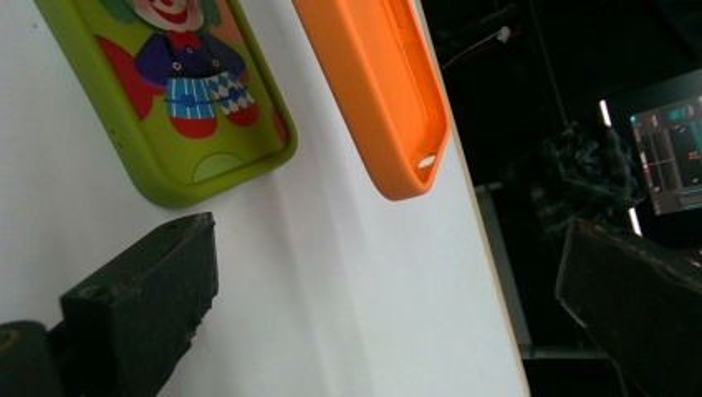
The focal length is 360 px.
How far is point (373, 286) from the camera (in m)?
0.216
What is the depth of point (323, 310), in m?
0.178
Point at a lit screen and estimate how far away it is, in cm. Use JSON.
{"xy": [671, 157], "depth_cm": 102.9}
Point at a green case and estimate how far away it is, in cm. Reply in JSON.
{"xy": [182, 100], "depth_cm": 12.8}
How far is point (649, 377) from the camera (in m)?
0.067
